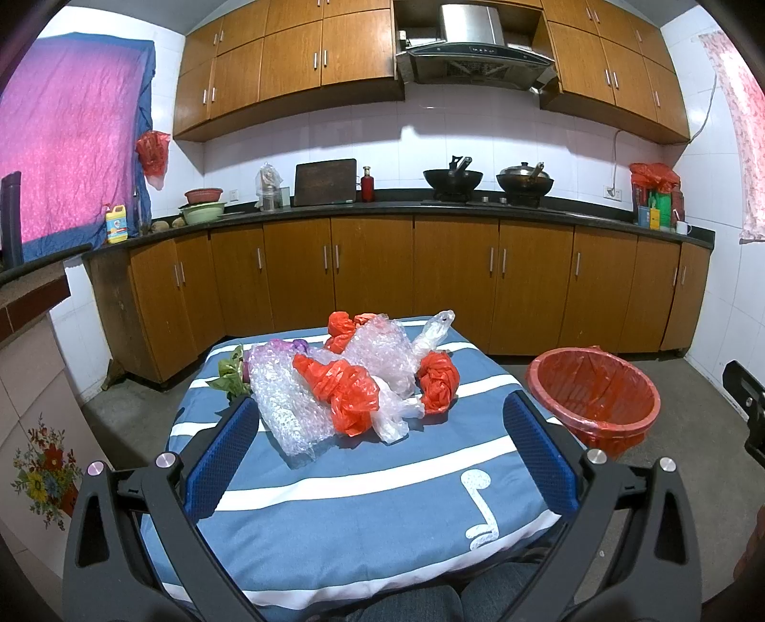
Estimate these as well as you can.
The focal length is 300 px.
Relative to the camera, the red plastic bag near (439, 376) sits at a depth of 16 inches.
Edge to edge, the red plastic bag near (439, 376) spans 2 inches.
The range from the camera to the orange bag near (341, 327) is 19 inches.
